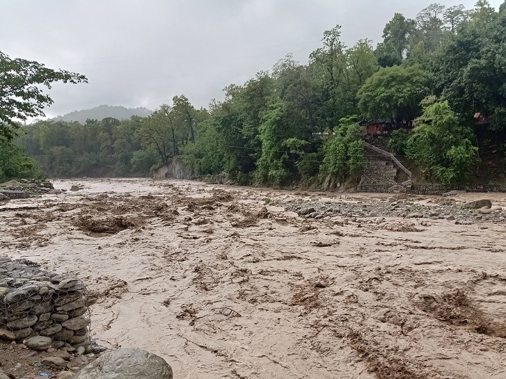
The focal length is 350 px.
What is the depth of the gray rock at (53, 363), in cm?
392.6
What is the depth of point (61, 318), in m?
4.590
